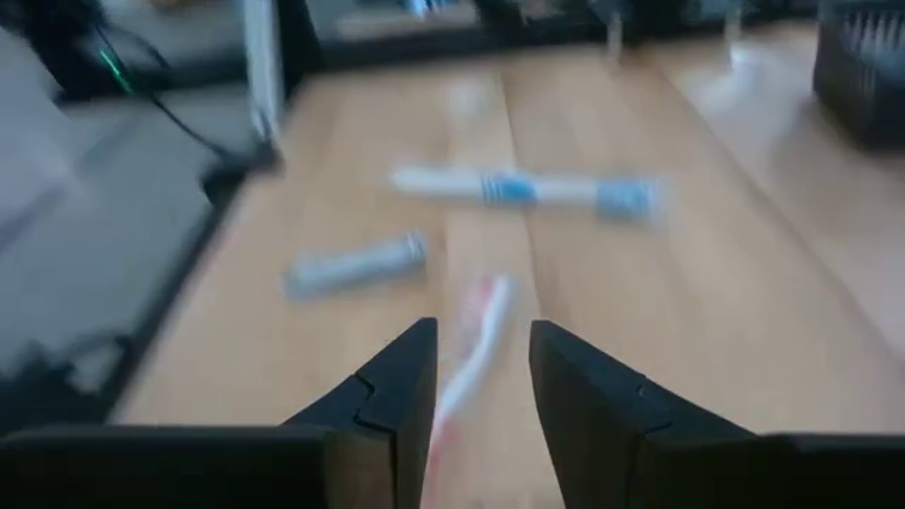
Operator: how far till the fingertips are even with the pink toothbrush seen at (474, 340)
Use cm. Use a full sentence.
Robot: The gripper's remaining advance to be level with the pink toothbrush seen at (474, 340) is 8.8 centimeters.
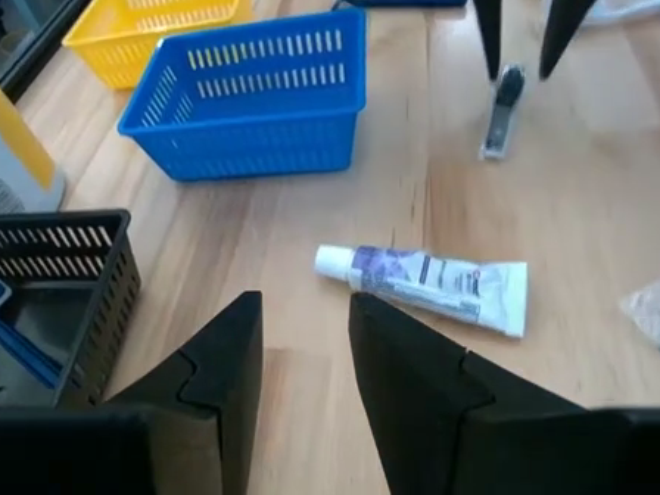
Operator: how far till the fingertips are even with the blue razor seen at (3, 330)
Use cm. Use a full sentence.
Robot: The gripper's remaining advance to be level with the blue razor seen at (3, 330) is 13.6 centimeters.
